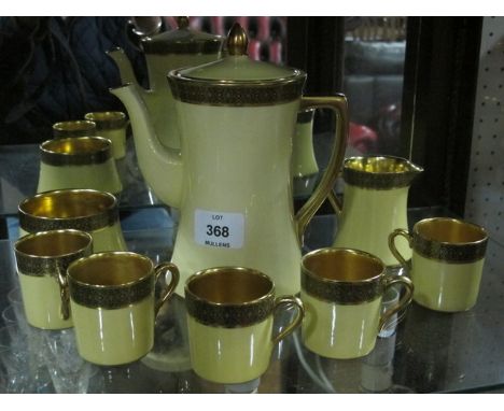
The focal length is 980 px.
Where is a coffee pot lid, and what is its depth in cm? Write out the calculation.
Pixel: (237, 79)
Edges: (168, 79), (305, 79)
Span in the image = 305 − 168 = 137 px
Physical span ≈ 9.7 cm
Distance from the camera = focal length × physical span ÷ span in the image = 980 × 9.7 ÷ 137 = 69.4 cm
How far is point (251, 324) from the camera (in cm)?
65.2
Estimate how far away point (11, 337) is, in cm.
74.2
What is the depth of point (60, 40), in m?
0.949
